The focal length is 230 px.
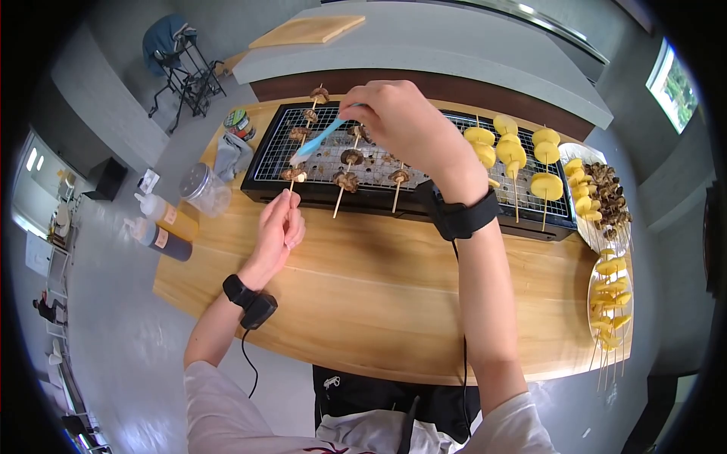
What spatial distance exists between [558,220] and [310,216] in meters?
0.431

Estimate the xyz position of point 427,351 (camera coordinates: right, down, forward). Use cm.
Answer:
(9.0, 16.8, 30.8)

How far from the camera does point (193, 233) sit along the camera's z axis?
0.425 meters

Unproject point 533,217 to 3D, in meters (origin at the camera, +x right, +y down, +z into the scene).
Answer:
(0.263, -0.032, 0.296)

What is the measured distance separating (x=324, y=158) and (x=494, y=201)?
340 millimetres

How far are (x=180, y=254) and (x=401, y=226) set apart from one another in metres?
0.495

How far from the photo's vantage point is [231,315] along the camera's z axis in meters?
0.310

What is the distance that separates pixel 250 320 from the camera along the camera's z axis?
321 millimetres

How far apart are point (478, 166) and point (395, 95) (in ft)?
0.315

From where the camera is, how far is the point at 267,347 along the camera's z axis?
33.3 cm

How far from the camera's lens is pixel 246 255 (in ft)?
1.295

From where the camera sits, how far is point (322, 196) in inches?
14.79

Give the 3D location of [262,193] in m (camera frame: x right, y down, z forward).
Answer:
(-0.199, -0.084, 0.408)

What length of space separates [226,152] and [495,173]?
612 mm

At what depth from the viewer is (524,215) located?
294mm

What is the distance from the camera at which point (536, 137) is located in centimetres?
31.6

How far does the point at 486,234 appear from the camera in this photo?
0.643 ft
